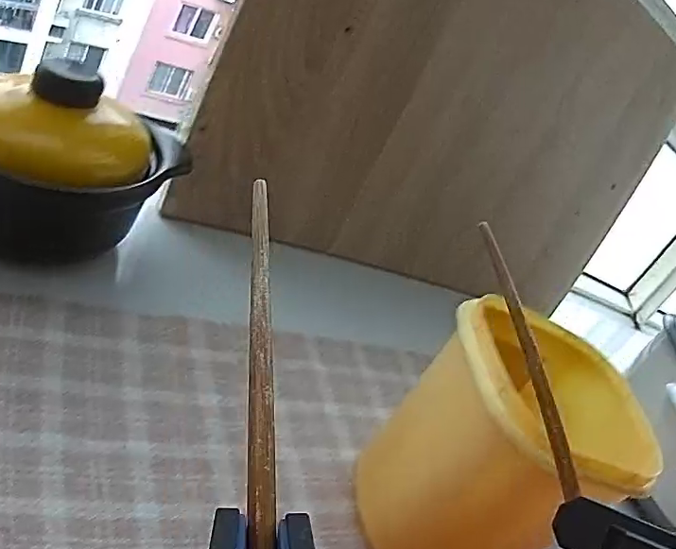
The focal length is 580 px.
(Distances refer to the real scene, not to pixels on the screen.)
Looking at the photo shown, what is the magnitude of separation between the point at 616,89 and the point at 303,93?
0.38 meters

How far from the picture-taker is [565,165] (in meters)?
0.64

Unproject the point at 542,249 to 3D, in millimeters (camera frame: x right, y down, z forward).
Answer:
(256, -38, 702)

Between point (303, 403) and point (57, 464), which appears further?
point (303, 403)

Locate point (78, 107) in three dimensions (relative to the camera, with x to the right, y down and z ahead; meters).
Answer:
(-0.164, -0.116, 0.345)

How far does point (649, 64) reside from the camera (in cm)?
59.5

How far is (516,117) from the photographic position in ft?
1.88

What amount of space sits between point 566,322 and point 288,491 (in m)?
0.63

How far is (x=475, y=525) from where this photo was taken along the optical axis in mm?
284

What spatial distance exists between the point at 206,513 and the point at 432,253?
1.377 feet

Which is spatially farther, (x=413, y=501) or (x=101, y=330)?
(x=101, y=330)

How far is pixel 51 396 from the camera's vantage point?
0.29 m

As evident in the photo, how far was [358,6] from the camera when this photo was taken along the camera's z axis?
44.8cm

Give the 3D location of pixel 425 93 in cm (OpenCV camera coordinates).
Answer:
(8.4, -16.9, 51.9)

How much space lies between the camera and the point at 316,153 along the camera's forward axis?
0.51 m

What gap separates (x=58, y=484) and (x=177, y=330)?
0.495ft

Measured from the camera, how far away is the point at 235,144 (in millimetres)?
479

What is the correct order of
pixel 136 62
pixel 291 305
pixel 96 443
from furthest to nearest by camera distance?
pixel 136 62
pixel 291 305
pixel 96 443

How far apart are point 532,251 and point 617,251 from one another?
1.399 ft

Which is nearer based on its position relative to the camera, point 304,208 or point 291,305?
point 291,305

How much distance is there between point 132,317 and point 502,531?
10.49 inches

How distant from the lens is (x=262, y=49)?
44.4 centimetres

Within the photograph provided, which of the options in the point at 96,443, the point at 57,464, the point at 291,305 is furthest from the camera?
the point at 291,305
